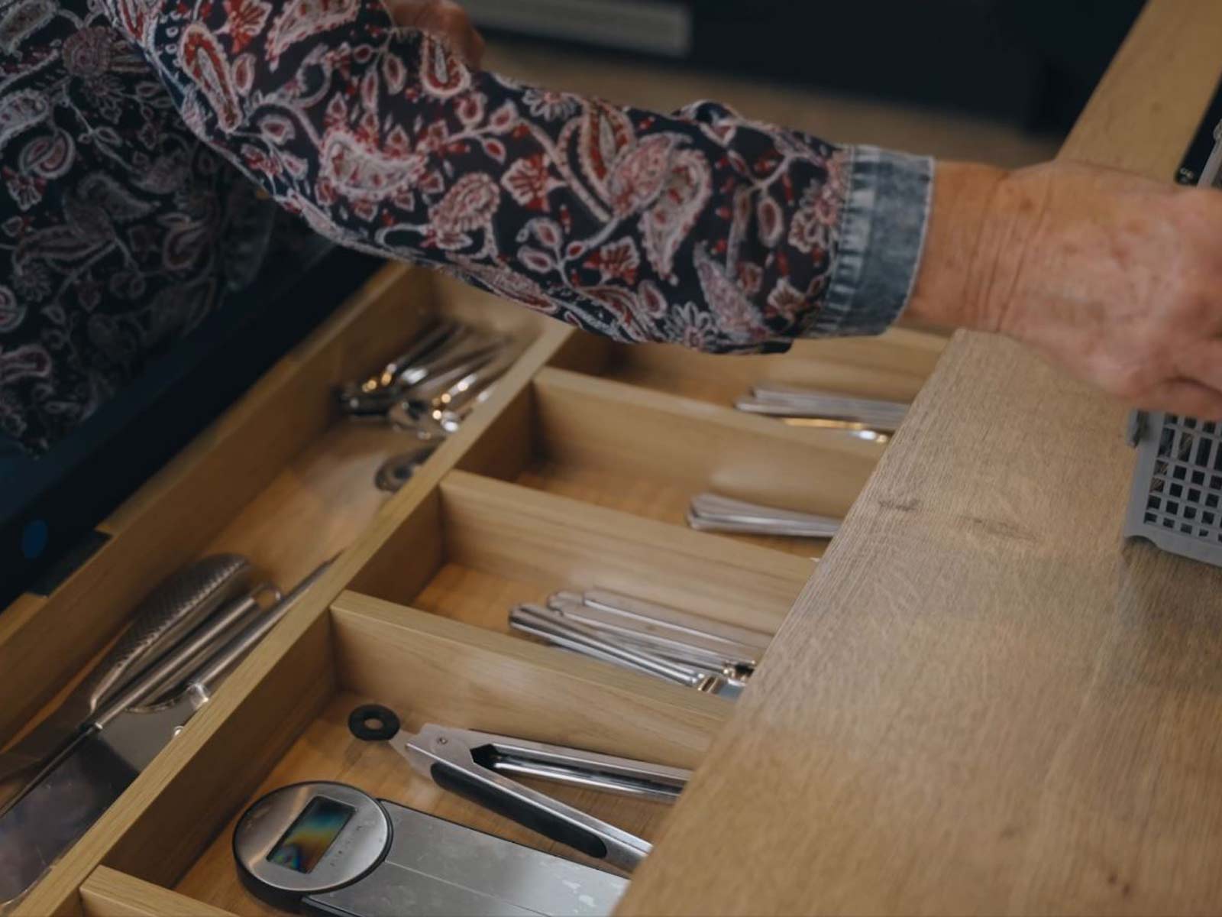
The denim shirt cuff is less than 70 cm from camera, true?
no

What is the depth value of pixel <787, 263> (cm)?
111.3

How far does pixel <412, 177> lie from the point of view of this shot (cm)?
113.8

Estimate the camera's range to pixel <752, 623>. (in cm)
142.3

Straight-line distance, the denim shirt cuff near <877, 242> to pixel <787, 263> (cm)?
4.8

